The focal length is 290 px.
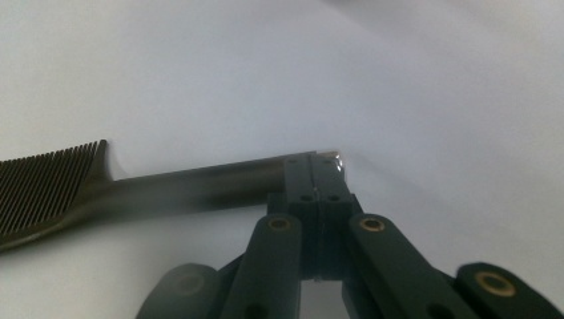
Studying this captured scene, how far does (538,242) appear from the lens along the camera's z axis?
0.348 feet

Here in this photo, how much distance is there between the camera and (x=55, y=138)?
0.490 feet

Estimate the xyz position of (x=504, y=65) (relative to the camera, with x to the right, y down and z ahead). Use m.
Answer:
(0.101, -0.043, 0.129)

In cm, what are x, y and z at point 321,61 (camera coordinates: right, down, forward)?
(2.0, -4.9, 14.3)

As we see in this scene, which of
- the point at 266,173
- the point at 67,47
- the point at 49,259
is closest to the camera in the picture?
the point at 266,173

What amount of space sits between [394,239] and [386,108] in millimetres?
82

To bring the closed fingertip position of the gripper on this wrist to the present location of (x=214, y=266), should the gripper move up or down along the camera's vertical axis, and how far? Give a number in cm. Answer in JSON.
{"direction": "down", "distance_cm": 3.3}

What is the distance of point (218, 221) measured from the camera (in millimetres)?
124

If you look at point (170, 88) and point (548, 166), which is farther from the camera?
point (170, 88)

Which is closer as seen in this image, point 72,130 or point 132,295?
point 132,295

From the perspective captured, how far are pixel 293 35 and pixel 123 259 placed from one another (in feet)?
0.441

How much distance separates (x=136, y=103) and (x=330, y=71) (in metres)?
0.101

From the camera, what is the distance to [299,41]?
148mm

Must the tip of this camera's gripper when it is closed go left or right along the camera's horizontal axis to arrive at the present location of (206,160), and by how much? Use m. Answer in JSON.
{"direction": "left", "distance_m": 0.043}

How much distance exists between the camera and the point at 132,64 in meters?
0.158

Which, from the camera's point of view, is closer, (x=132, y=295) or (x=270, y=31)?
(x=132, y=295)

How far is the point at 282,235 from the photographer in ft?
0.219

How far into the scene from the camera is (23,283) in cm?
12.8

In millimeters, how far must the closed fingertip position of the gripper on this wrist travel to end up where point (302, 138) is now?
26

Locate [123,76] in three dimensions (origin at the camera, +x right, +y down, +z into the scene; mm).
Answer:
(-86, -46, 156)

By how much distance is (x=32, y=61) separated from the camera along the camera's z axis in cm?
16.8

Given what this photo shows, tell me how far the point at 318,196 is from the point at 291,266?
0.027 meters

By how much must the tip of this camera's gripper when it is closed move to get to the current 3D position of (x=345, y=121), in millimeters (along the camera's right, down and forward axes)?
(20, -26, 19)

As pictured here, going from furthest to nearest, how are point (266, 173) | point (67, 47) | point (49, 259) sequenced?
point (67, 47), point (49, 259), point (266, 173)

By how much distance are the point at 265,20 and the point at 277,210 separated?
115 mm

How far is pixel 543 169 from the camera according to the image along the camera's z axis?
0.373 ft
